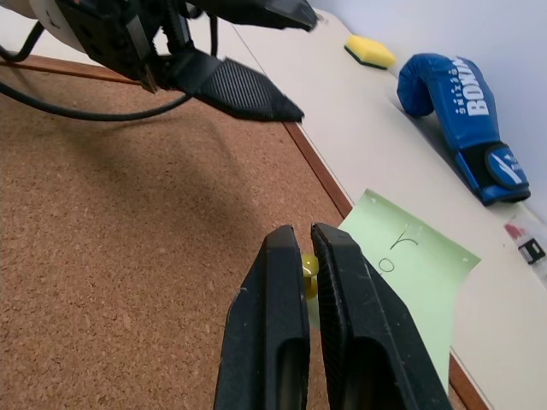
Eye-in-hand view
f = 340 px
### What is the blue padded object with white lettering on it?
A boxing glove

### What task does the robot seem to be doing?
Pinning a note to a corkboard

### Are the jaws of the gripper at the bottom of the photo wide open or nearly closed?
Nearly closed

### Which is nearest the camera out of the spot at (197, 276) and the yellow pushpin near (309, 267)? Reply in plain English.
The yellow pushpin near (309, 267) is closer.

